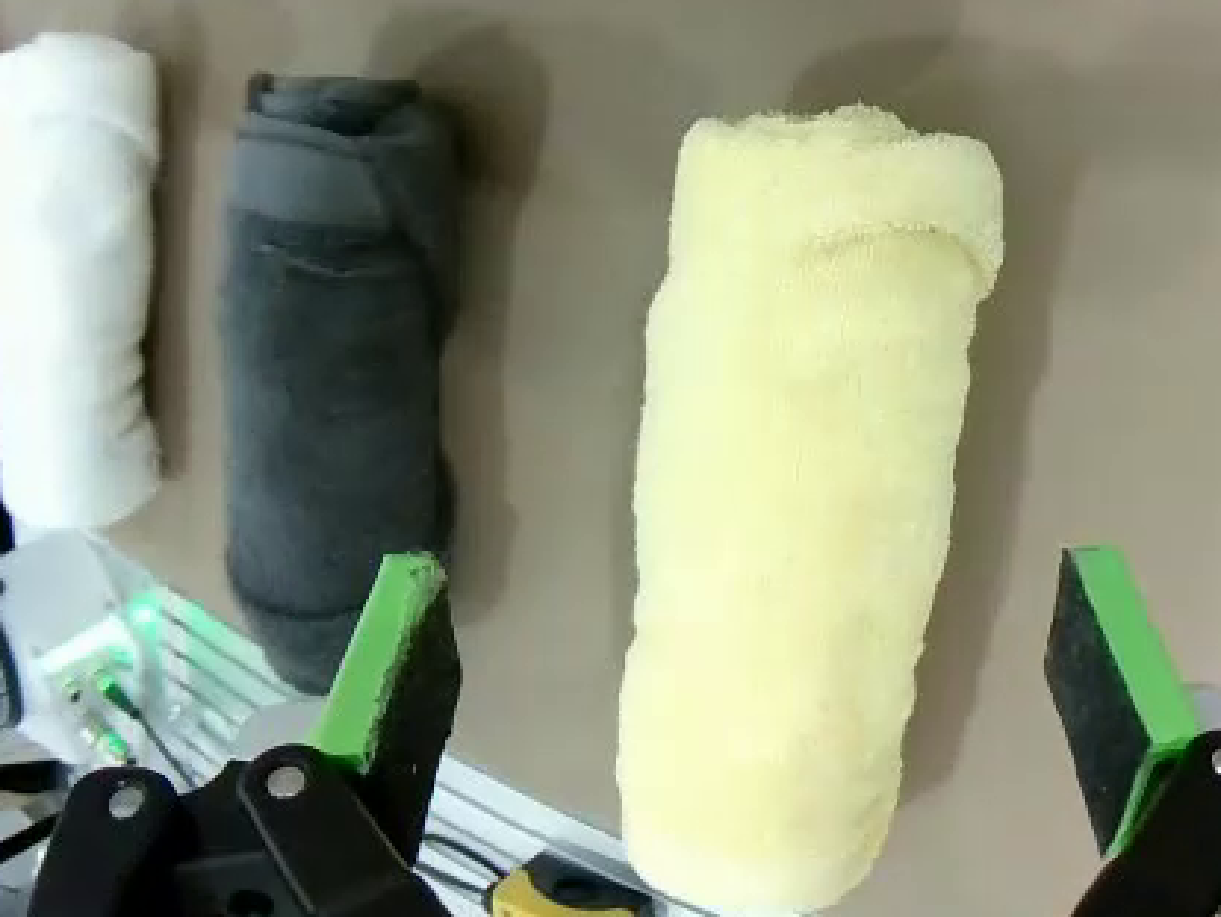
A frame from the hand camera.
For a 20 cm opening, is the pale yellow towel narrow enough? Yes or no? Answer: Yes.
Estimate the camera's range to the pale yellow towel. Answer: 23.1 cm.
